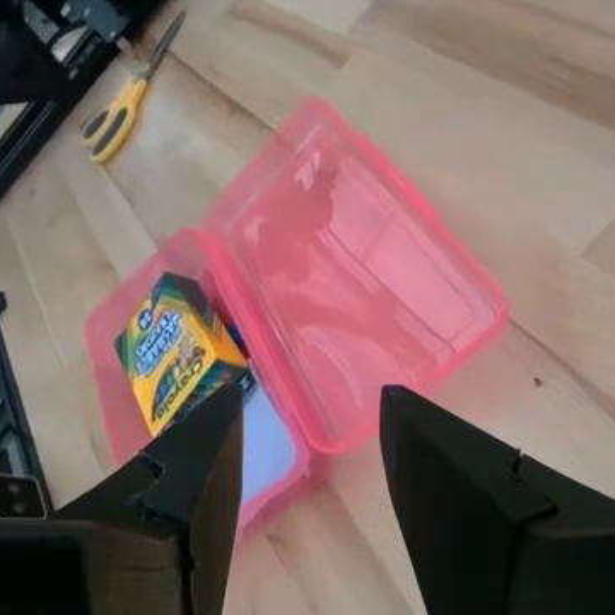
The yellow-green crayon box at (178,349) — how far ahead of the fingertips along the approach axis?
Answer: Estimated 24 cm.
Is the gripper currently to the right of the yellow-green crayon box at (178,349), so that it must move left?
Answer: yes
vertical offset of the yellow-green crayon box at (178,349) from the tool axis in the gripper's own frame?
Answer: Go 10 cm down.
